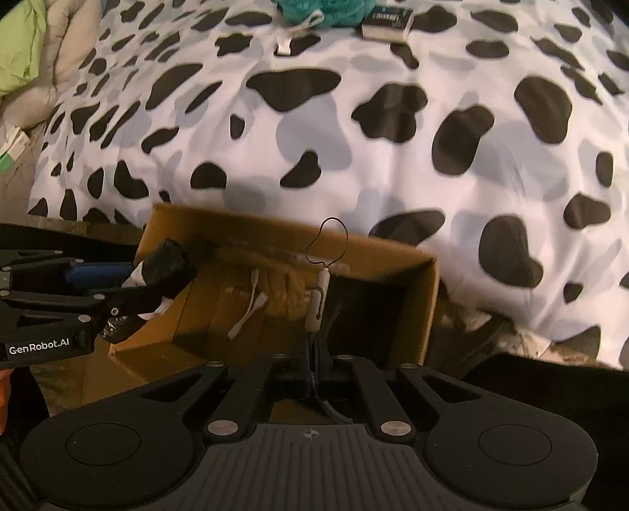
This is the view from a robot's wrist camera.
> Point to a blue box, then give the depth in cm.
The camera can't see the blue box from here.
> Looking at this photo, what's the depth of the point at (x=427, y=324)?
approx. 16.7 cm
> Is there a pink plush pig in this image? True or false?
false
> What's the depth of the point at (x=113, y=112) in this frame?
approx. 35.4 cm
